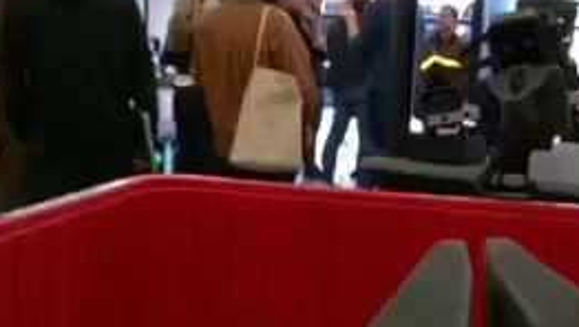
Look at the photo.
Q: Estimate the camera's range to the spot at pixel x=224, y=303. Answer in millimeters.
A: I'd estimate 684 millimeters.
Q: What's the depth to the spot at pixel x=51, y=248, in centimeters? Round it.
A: Its depth is about 54 centimeters.
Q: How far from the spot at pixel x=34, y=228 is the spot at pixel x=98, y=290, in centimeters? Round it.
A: About 10 centimeters.
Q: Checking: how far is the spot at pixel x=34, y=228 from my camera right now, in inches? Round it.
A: It's roughly 20 inches from the lens.
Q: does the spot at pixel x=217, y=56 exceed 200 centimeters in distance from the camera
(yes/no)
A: yes
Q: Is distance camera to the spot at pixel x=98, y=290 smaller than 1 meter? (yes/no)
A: yes
